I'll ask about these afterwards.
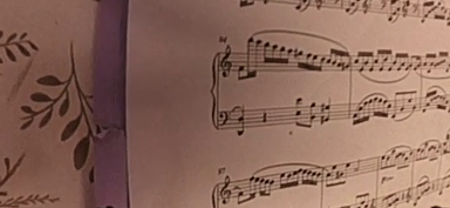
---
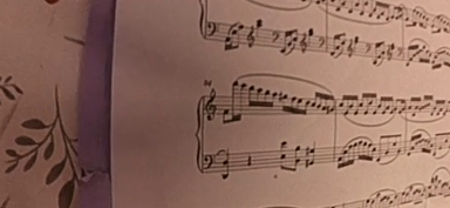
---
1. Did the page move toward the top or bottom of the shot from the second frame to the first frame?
Top
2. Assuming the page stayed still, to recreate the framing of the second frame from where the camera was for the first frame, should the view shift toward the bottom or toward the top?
Toward the top
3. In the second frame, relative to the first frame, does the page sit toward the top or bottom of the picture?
Bottom
